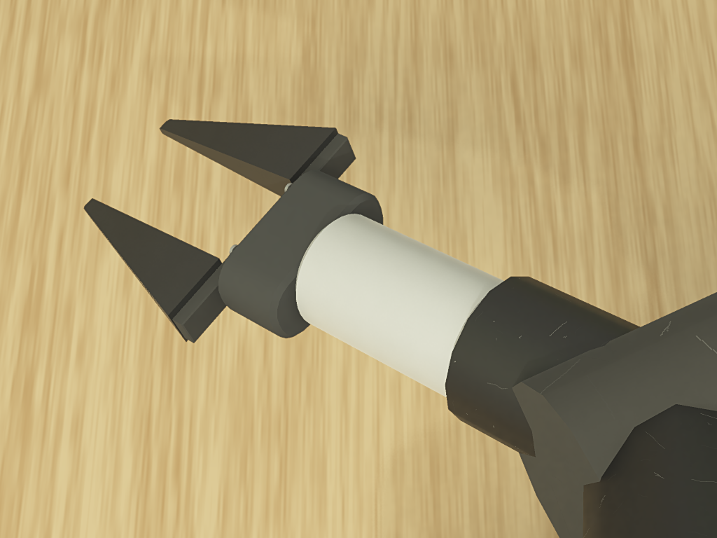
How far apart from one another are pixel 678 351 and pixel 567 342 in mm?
37

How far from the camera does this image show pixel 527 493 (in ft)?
2.041

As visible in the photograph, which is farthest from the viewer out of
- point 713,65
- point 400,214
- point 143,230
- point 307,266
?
point 713,65

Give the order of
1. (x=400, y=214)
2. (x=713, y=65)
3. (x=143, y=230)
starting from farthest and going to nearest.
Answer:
(x=713, y=65) → (x=400, y=214) → (x=143, y=230)

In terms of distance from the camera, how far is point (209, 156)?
0.546 metres

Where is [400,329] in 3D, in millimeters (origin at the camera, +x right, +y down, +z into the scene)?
(15, 21, 440)

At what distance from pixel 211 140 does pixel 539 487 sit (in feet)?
0.696

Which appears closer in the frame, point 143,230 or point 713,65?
point 143,230

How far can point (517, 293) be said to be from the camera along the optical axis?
1.393 ft

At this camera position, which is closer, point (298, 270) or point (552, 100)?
point (298, 270)

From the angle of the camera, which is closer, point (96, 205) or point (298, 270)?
point (298, 270)

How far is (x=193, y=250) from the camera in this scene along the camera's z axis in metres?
0.501

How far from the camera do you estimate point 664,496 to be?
1.109 feet

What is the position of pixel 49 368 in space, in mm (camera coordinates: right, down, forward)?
(-158, 51, 648)

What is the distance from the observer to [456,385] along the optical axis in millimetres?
423

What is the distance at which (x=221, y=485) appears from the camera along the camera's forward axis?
622 millimetres

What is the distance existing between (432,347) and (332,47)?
1.131 ft

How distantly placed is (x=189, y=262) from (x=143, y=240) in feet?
0.094

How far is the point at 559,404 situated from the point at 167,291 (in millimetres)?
178

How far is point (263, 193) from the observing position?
27.33 inches

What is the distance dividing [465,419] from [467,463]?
0.662 feet

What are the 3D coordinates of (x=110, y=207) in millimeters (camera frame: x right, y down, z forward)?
(-105, -26, 536)

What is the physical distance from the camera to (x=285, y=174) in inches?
20.09
